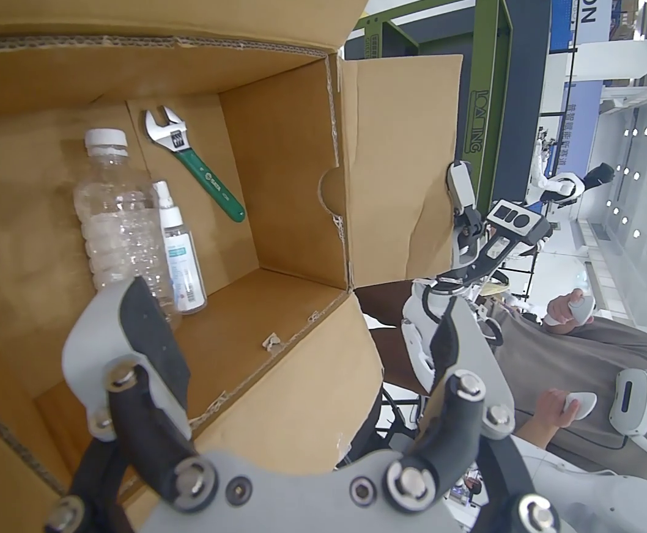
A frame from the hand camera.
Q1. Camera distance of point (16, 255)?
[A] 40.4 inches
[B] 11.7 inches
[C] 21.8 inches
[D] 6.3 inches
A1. D

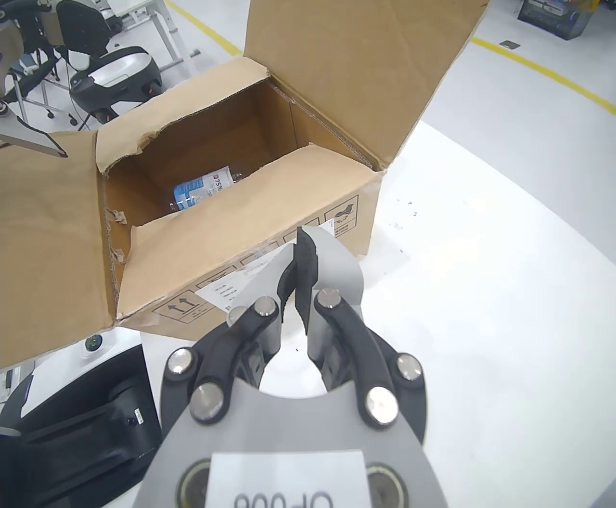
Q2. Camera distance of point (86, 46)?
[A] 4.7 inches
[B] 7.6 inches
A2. B

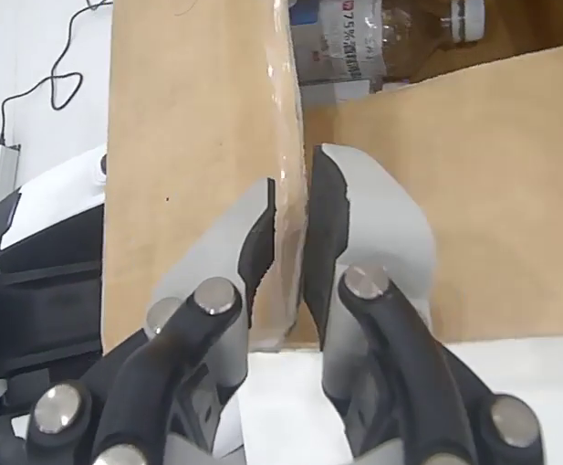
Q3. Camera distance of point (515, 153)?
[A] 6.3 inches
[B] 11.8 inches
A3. A

